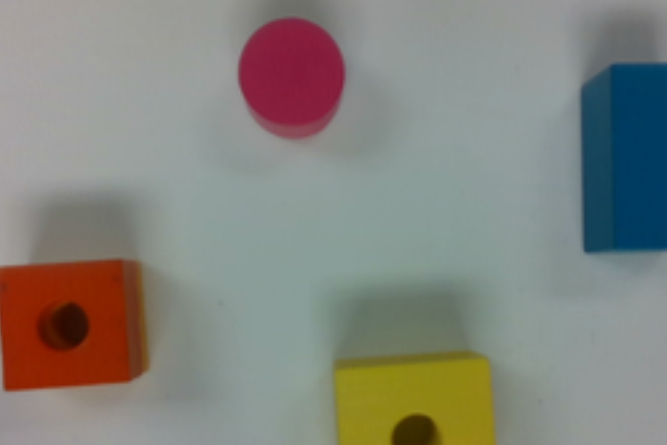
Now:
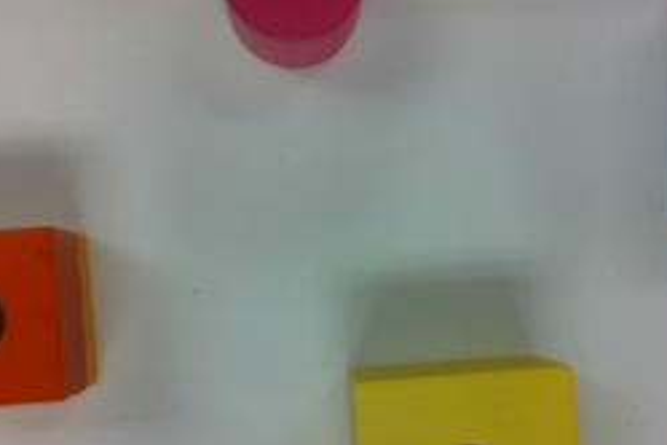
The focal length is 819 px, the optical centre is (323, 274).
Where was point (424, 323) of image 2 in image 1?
[389, 326]
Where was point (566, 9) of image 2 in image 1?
[495, 94]
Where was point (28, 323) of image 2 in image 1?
[104, 327]
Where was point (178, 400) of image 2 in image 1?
[207, 383]
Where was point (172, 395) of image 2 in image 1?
[203, 379]
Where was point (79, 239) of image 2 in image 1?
[137, 266]
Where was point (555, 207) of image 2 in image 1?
[487, 241]
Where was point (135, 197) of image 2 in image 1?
[176, 233]
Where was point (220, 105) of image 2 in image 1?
[239, 165]
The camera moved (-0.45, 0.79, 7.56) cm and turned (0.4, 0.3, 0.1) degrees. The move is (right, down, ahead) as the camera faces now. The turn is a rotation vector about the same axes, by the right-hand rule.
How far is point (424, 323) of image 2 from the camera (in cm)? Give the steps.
In image 1: (389, 326)
Lens distortion: small
Without the rotation = (389, 326) rotated by (-0.4, -0.3, -0.1) degrees = (385, 332)
Shift in x = 385 − 424 = -39 px
Pixels from centre = 385 − 323 = 62 px
Depth = (focal length × move right − pixels from centre × move ahead) / shift = (819 × (-0.45) − 62 × 7.56) / (-39) = (-368.55 − 468.72) / (-39) = -837.27 / (-39) = 21.5 cm
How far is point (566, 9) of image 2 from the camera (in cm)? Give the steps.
In image 1: (495, 94)
Lens distortion: small
Without the rotation = (495, 94) rotated by (-0.4, -0.3, -0.1) degrees = (490, 100)
Shift in y = 100 − 9 = 91 px
Pixels from centre = 100 − 274 = -174 px
Depth = (focal length × move down − pixels from centre × move ahead) / shift = (819 × 0.79 − (-174) × 7.56) / 91 = (647.01 − (-1315.44)) / 91 = 1962.45 / 91 = 21.6 cm
